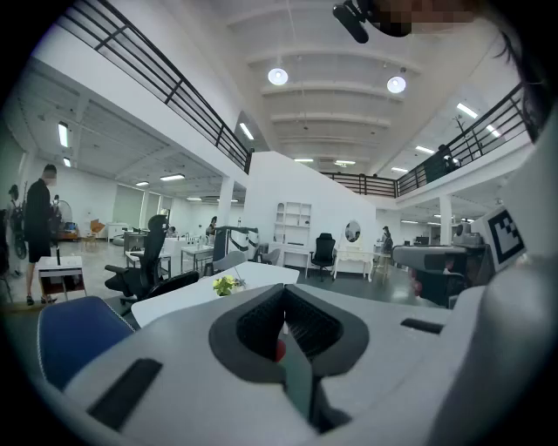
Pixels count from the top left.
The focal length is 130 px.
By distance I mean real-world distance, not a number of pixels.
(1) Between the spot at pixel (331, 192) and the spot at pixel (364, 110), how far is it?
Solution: About 3.97 m.
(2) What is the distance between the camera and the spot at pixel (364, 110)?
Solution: About 3.65 m.
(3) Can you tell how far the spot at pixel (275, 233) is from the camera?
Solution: About 3.56 m.
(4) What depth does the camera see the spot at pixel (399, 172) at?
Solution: About 6.11 m.
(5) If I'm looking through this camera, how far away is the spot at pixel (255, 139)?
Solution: About 5.09 m.
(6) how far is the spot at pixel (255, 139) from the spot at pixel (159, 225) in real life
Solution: About 5.43 m.
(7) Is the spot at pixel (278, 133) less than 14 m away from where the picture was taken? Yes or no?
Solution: Yes.
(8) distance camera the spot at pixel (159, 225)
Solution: About 1.00 m.
